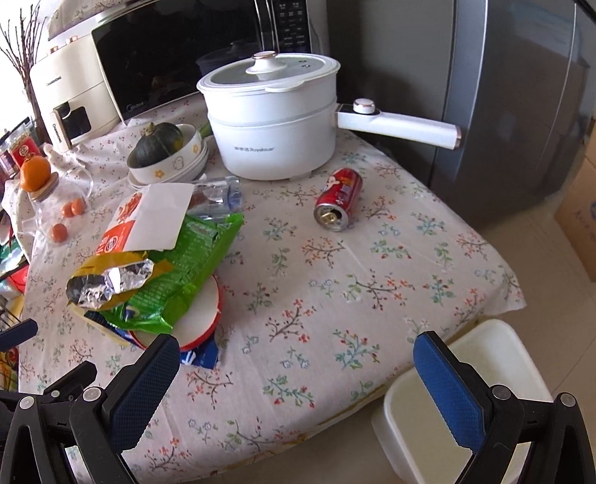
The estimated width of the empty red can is 1.8 inches.
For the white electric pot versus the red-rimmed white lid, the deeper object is the white electric pot.
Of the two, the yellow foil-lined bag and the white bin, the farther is the white bin.
